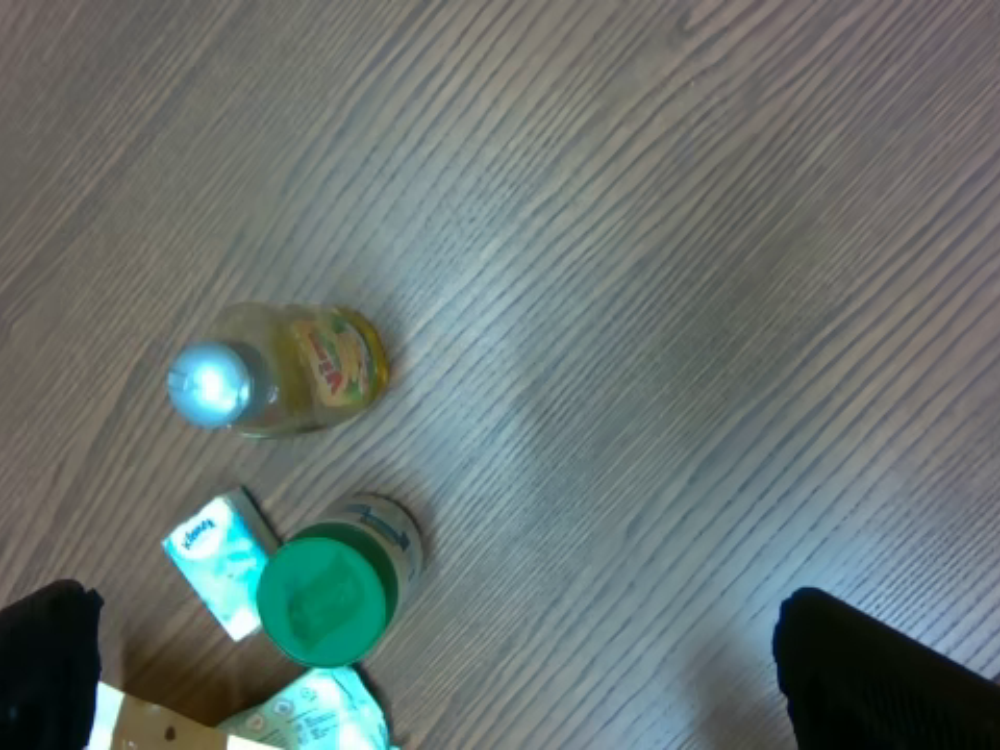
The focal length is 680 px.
**Question:** Tell me the along-axis distance from the gripper's tips to the jar lid at pixel (323,607). (in millimetres)
**Answer:** 176 mm

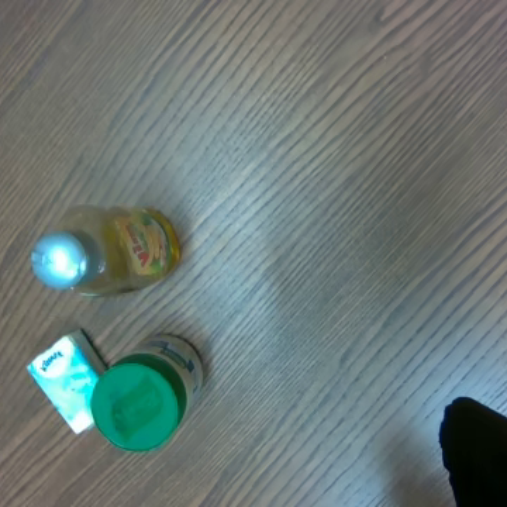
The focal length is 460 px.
**Question:** Tell me the along-axis distance from the gripper's tips to the green-lidded jar at pixel (148,387). (in millimetres)
**Answer:** 180 mm

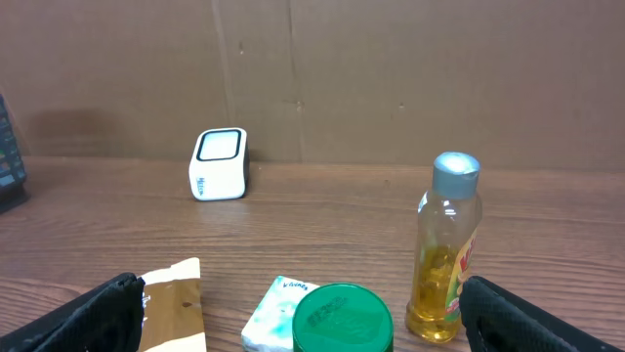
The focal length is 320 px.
**Question:** Tell me the along-axis distance from the gripper's tips to the brown snack bag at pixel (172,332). (in millimetres)
**Answer:** 85 mm

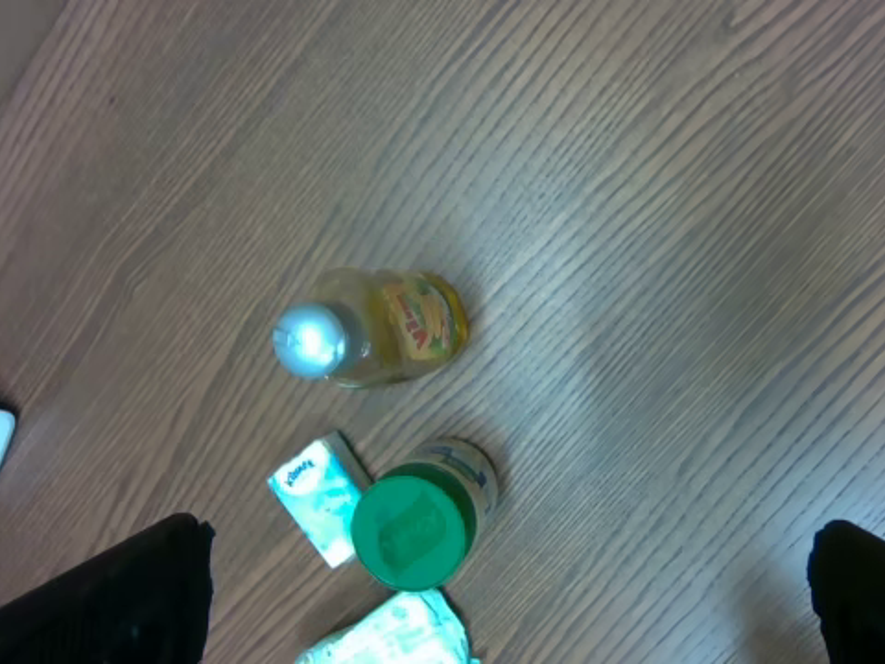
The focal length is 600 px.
**Question:** Tell me the along-axis distance from the gripper's tips to the jar lid at pixel (410,537). (in millimetres)
**Answer:** 176 mm

